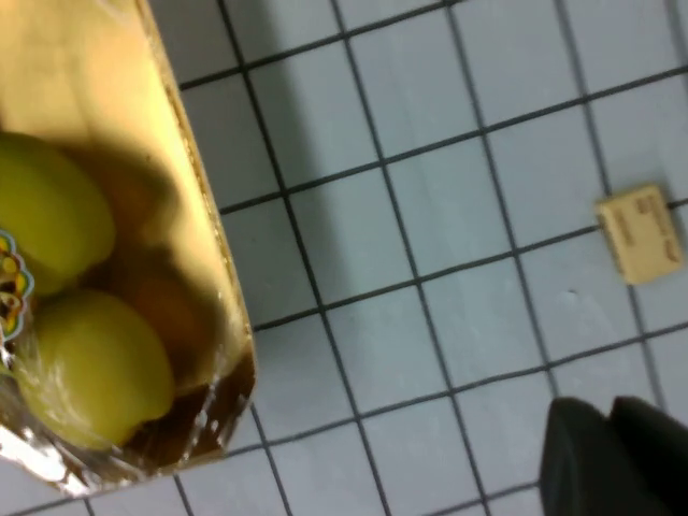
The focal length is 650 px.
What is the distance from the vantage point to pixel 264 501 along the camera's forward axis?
0.952 feet

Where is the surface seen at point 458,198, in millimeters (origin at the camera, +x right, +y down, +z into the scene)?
(49, -31, 275)

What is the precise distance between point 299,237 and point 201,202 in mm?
43

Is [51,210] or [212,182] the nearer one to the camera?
[51,210]

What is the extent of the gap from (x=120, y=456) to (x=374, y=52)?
7.27 inches

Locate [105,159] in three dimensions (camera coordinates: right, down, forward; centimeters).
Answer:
(-9.2, -4.4, 25.6)

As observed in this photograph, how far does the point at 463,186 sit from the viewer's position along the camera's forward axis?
274 millimetres

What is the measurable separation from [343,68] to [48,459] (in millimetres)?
187

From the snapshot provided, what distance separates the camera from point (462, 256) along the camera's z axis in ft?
0.910

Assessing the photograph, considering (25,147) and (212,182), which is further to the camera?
(212,182)

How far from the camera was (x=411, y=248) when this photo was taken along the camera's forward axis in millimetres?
276

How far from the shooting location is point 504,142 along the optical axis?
27.2 centimetres

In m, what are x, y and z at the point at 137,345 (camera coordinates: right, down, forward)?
(-0.073, 0.026, 0.234)

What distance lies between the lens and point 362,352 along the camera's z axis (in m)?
0.282

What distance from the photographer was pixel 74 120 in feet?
0.834

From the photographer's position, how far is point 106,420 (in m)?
0.226

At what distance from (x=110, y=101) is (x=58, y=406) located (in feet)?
0.378

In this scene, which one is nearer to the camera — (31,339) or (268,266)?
(31,339)

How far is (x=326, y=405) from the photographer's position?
28.5 centimetres

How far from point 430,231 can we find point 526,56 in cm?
8.1

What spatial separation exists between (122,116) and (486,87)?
146 mm
